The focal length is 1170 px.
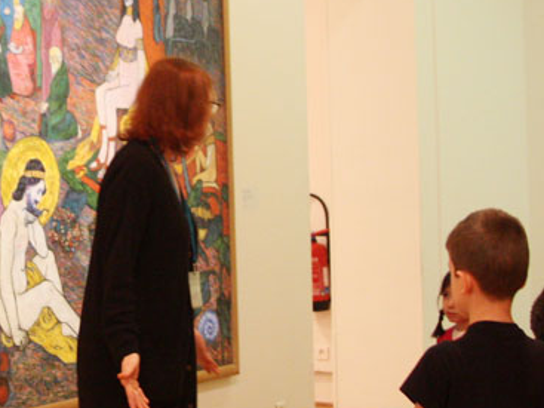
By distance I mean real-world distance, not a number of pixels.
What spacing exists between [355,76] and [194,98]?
4.60 meters

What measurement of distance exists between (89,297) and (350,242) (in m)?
4.68

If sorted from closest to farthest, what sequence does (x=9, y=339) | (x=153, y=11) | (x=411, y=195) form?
(x=9, y=339), (x=153, y=11), (x=411, y=195)

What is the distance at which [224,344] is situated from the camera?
17.7 feet

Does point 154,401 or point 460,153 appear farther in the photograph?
point 460,153

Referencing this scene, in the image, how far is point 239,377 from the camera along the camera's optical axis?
18.1 ft

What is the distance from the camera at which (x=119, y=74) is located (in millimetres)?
4874

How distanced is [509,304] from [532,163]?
680 centimetres

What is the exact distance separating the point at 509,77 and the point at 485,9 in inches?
24.0

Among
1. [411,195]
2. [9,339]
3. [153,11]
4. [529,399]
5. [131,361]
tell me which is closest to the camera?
[529,399]

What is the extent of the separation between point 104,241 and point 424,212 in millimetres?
4545

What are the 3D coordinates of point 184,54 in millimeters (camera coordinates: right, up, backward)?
(-394, 674, -5273)

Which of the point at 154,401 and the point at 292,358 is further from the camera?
the point at 292,358

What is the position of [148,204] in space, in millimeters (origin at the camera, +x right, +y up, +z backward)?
(-331, 0, -3137)

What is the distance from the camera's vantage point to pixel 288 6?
238 inches

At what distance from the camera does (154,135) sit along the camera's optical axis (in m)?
3.25

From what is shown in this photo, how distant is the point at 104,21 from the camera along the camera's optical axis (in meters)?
4.82

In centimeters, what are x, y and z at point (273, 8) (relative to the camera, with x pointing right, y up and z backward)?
(1, 99, -594)

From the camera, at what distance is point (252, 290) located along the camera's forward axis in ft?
18.6

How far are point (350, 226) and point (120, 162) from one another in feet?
15.2

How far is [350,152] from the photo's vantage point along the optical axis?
774 centimetres

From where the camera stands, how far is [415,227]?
24.3 ft

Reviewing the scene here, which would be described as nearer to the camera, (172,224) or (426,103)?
(172,224)
